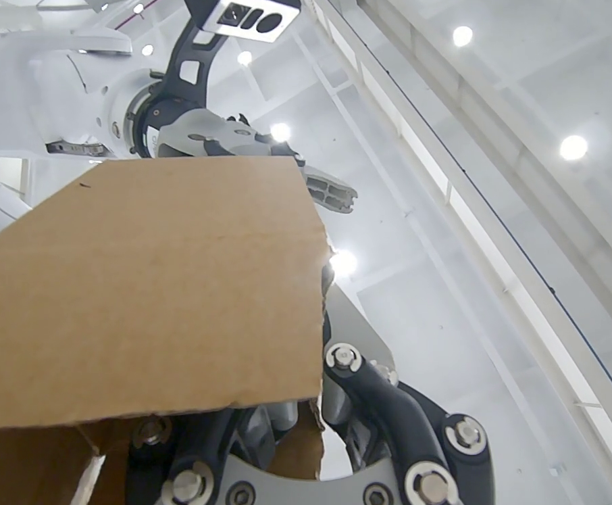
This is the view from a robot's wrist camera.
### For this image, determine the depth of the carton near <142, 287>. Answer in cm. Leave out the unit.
6.0

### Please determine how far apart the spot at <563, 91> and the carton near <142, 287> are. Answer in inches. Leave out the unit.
186.0

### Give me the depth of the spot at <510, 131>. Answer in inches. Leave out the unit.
132.8

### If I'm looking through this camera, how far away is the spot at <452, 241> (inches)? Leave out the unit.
151.2

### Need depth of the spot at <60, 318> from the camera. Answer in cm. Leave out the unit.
5.5

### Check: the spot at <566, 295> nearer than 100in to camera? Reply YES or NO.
NO

